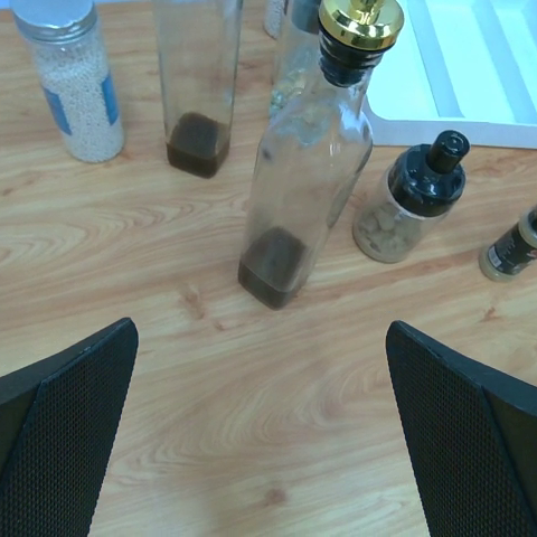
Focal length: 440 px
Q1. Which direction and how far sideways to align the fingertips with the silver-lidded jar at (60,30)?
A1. left by 147 millimeters

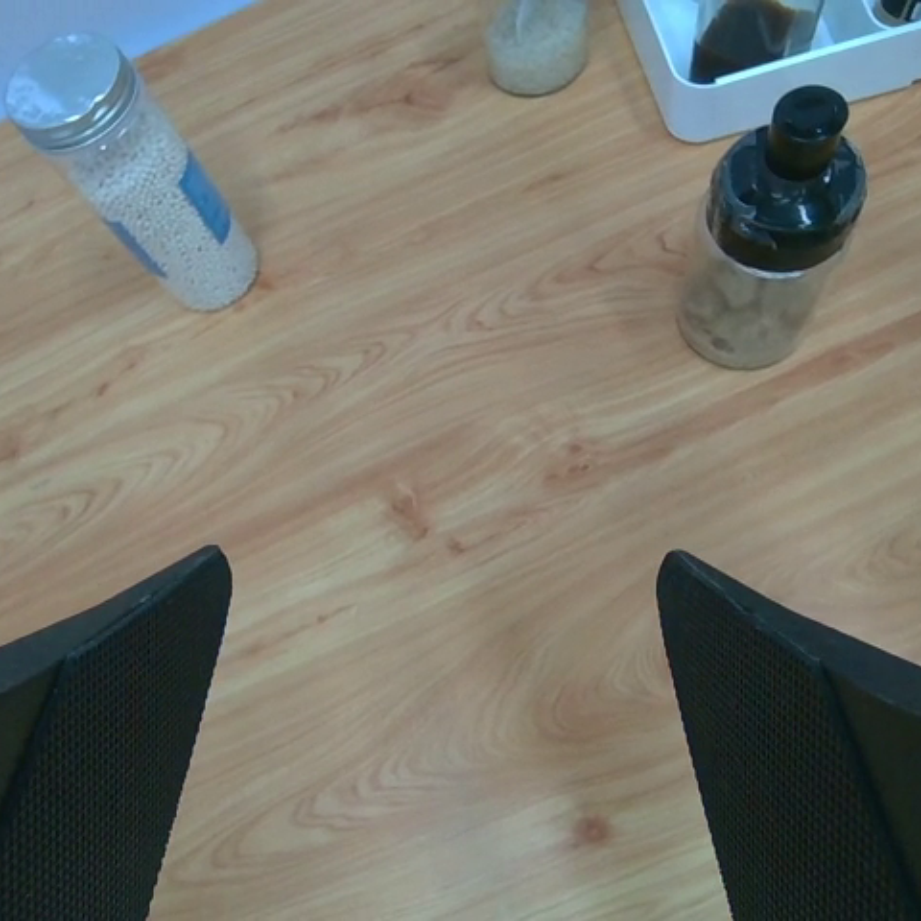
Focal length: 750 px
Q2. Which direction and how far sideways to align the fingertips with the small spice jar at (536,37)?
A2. right by 51 millimeters

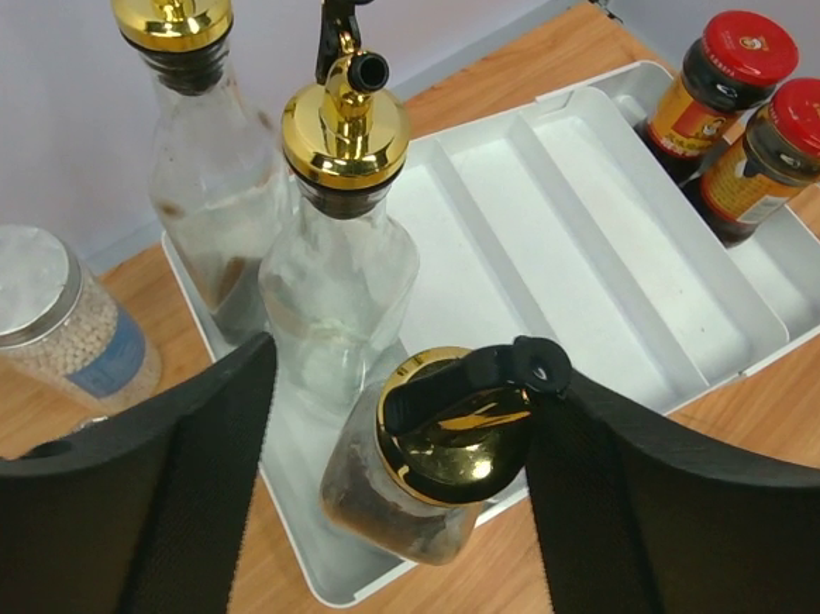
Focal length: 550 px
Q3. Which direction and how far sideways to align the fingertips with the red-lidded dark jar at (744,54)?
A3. right by 240 millimeters

